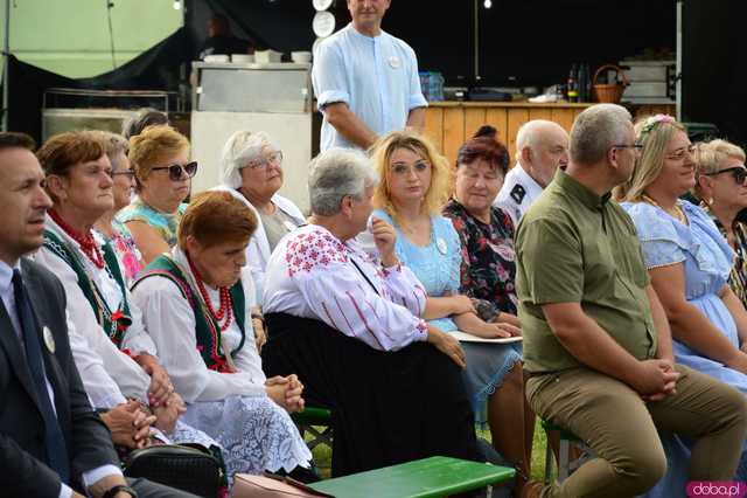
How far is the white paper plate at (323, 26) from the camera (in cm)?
1985.1
